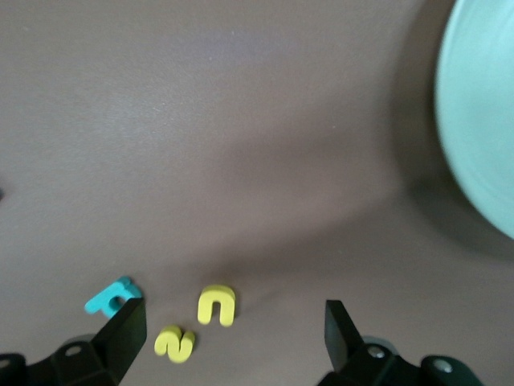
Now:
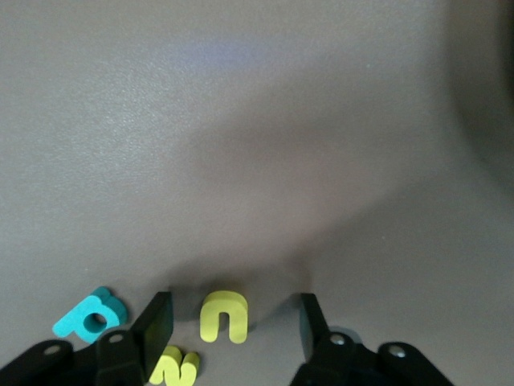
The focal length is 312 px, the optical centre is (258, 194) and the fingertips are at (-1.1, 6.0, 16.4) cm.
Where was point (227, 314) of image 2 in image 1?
[219, 303]
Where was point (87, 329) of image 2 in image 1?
[111, 308]
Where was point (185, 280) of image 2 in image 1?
[189, 273]
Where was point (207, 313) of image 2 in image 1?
[204, 301]
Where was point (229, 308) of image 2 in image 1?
[221, 298]
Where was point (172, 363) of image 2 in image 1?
[174, 338]
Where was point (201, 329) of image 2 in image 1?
[199, 313]
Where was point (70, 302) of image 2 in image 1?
[99, 286]
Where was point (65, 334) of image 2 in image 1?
[94, 311]
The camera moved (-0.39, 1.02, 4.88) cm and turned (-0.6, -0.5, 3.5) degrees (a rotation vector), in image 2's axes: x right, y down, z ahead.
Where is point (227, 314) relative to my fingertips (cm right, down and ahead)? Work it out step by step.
In image 1: (219, 303)
Lens distortion: small
Corrected for the turn = (219, 303) rotated by (0.6, 0.5, -3.5) degrees = (228, 301)
Parallax in y = 301 − 314 = -13 px
Pixels from centre = 301 − 194 = 107 px
Depth = (focal length × move down − pixels from centre × move ahead) / parallax = (312 × 1.02 − 107 × 4.88) / (-13) = (318.24 − 522.16) / (-13) = -203.92 / (-13) = 15.7 cm
Right of the camera = (x − centre x) × depth / focal length = (227 − 258) × 15.7 / 312 = -1.6 cm
Down from the camera = (y − centre y) × depth / focal length = (314 − 194) × 15.7 / 312 = 6.0 cm
Offset = (right, down, depth) − fingertips = (-1.6, 6.0, 15.7) − (-1.1, 6.0, 16.4) = (-0.5, 0.0, -0.7) cm
Between the fingers? yes
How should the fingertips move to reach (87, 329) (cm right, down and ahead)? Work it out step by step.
In image 1: (111, 308)
Lens distortion: small
Corrected for the turn = (111, 308) rotated by (0.6, 0.5, -3.5) degrees = (122, 312)
Parallax in x = 122 − 87 = 35 px
Pixels from centre = 122 − 258 = -136 px
Depth = (focal length × move right − pixels from centre × move ahead) / parallax = (312 × (-0.39) − (-136) × 4.88) / 35 = (-121.68 − (-663.68)) / 35 = 542 / 35 = 15.5 cm
Right of the camera = (x − centre x) × depth / focal length = (87 − 258) × 15.5 / 312 = -8.5 cm
Down from the camera = (y − centre y) × depth / focal length = (329 − 194) × 15.5 / 312 = 6.7 cm
Offset = (right, down, depth) − fingertips = (-8.5, 6.7, 15.5) − (-1.1, 6.0, 16.4) = (-7.4, 0.7, -0.9) cm
Between the fingers? no
